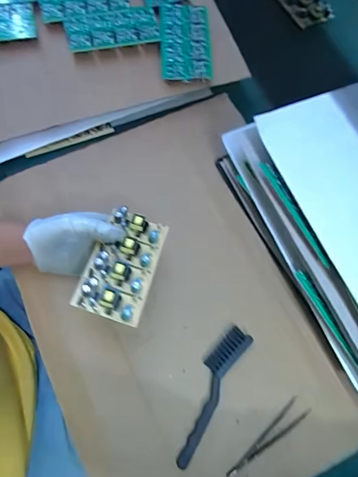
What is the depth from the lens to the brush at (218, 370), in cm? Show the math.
Edge pixels: (244, 332), (176, 465)
True size across the line of sight ≈ 17.8 cm
Size in pixels = √((244 - 176)² + (465 - 332)²) = 149 px
Focal length ≈ 340 px
Depth = focal length × true size / size in pixels = 340 × 17.8 / 149 = 40.6 cm
